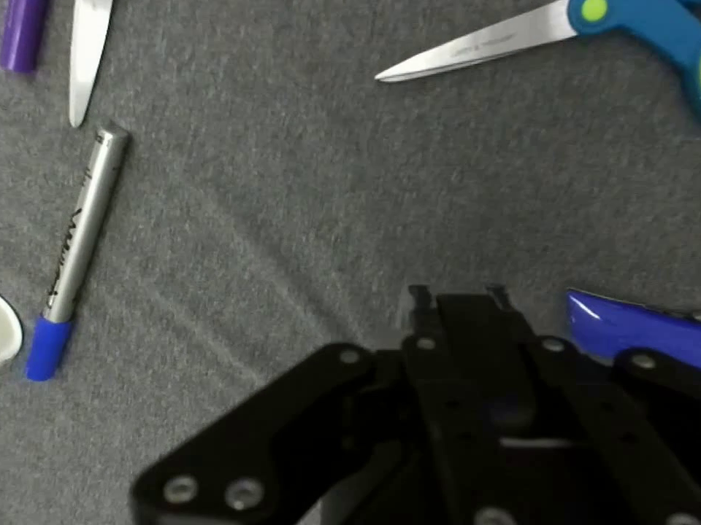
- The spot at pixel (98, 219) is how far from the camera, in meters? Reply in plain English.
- The z-distance from the camera to the spot at pixel (98, 219) is 0.292 m.
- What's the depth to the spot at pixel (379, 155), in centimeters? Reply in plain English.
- From the lens, the spot at pixel (379, 155) is about 26.6 cm away.
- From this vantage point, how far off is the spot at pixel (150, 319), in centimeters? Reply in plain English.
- The spot at pixel (150, 319) appears at a camera distance of 32.0 cm.
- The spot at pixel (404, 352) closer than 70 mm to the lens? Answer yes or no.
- No.
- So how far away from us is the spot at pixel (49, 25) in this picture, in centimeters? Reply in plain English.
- In camera coordinates, the spot at pixel (49, 25) has a depth of 26.6 cm.
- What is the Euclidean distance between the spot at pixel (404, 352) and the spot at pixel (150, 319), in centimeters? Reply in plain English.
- The Euclidean distance from the spot at pixel (404, 352) to the spot at pixel (150, 319) measures 23.7 cm.
